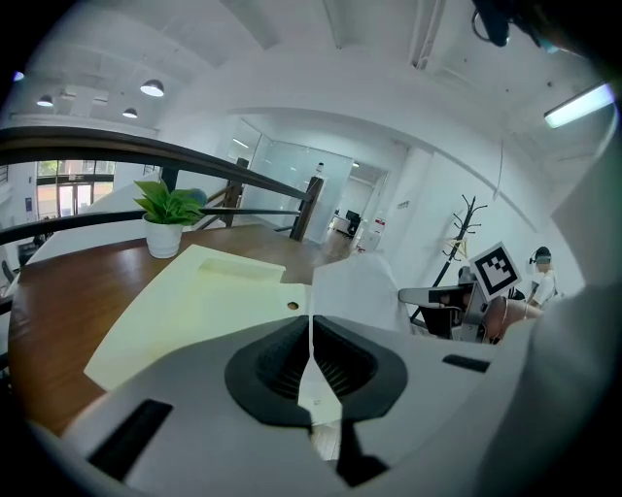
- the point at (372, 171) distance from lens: 357.0 centimeters
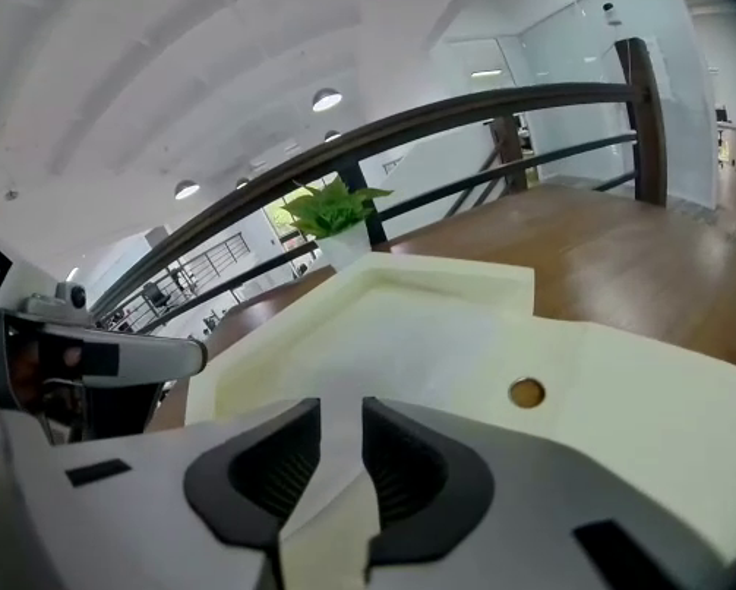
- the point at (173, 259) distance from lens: 54.2 centimeters
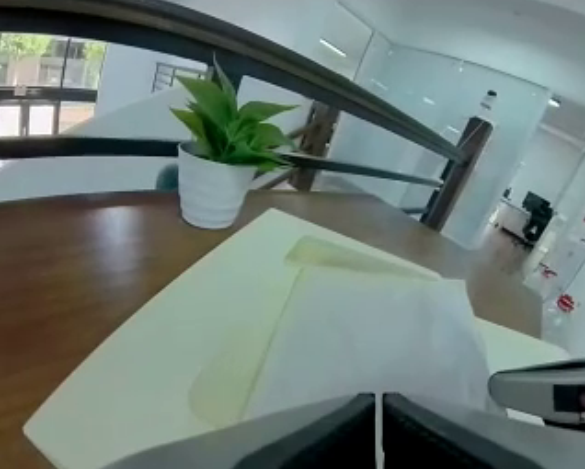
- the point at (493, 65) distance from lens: 265.2 centimeters
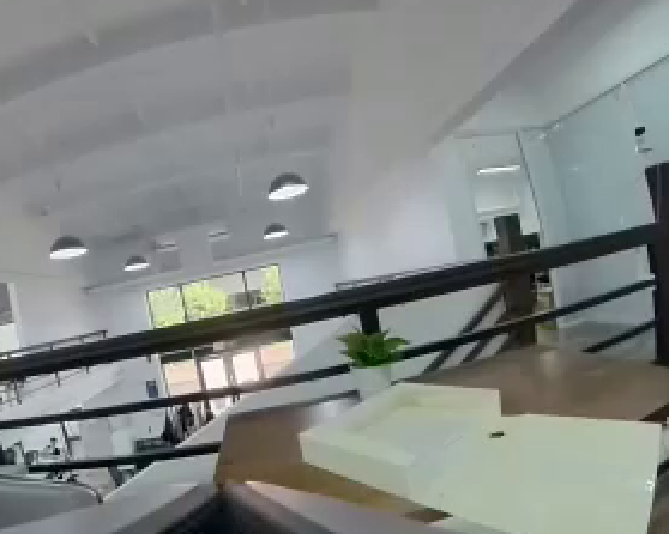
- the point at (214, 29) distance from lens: 310.3 centimeters
